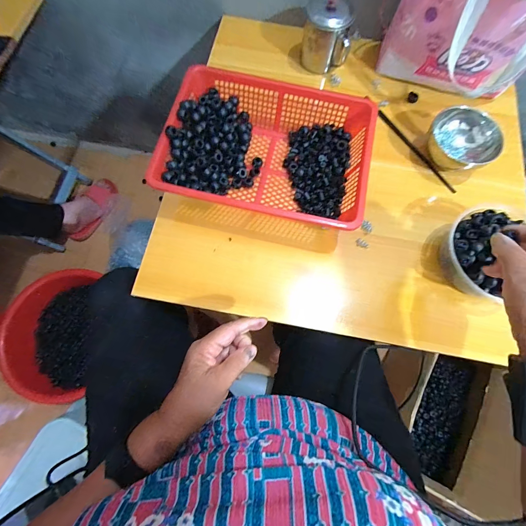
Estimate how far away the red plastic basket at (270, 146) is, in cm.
43.5
